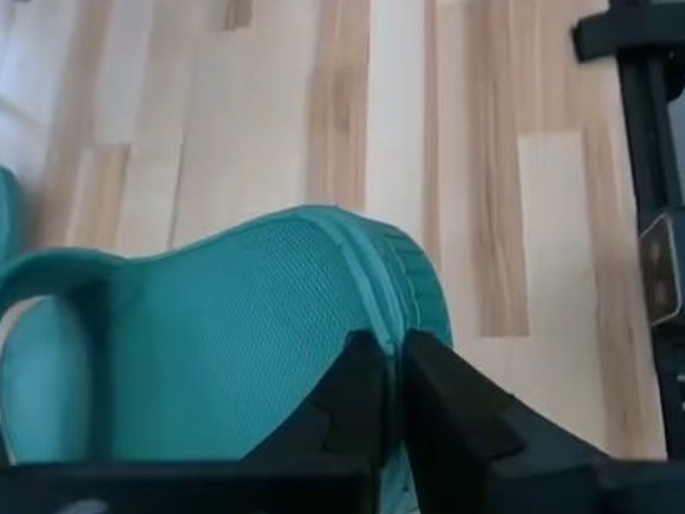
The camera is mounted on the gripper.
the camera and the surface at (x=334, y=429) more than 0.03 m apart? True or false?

true

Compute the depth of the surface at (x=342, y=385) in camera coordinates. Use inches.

3.1 in

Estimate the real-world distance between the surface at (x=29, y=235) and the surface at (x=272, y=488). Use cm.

42.6 cm

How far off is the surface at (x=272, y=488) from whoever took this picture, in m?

0.035 m

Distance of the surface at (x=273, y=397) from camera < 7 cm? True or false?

false

